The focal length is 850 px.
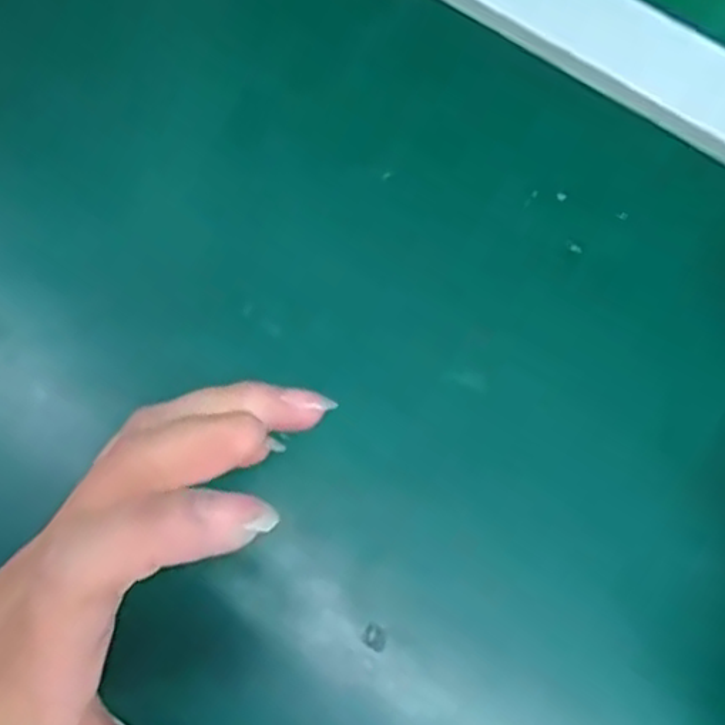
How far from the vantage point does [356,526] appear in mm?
298

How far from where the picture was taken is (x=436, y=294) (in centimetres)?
32.5

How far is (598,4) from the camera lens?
375mm

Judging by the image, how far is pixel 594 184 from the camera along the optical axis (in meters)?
0.34

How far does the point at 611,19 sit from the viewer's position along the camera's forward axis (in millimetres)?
372

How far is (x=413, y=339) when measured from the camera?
32.1 cm

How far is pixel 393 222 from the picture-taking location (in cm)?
32.7

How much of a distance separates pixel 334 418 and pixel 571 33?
190 millimetres

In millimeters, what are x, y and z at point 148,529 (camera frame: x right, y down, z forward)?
(-44, 34, 170)

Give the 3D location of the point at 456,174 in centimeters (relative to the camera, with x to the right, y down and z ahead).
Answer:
(3.4, -7.3, 33.5)

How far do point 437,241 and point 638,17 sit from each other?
0.465 ft

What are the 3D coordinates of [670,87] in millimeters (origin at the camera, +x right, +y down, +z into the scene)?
(120, -111, 360)

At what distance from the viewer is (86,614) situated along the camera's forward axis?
178 millimetres

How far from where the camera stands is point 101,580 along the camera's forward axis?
0.17 meters
